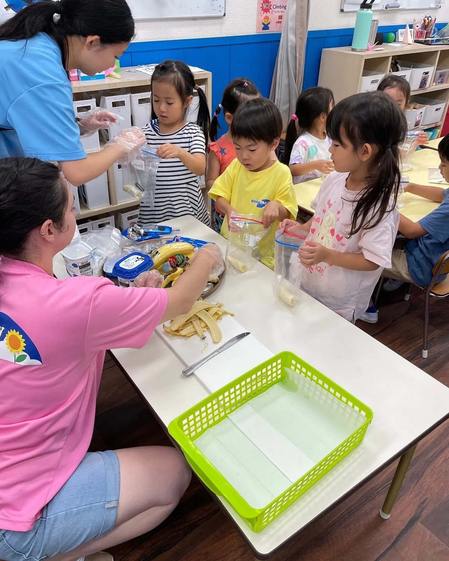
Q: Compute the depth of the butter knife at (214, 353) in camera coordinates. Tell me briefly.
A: 1.19 m.
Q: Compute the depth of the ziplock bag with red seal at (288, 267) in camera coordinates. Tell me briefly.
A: 1.34 m.
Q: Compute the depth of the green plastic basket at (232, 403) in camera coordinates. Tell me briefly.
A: 1.10 m.
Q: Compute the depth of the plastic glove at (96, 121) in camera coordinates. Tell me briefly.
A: 1.74 m.
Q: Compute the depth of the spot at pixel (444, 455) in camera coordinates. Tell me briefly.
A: 1.64 m.
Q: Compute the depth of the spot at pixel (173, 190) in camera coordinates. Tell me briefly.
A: 1.90 m.
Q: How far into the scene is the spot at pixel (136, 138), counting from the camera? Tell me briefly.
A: Depth: 1.55 m.
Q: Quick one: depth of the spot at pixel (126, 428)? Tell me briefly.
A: Looks like 1.70 m.
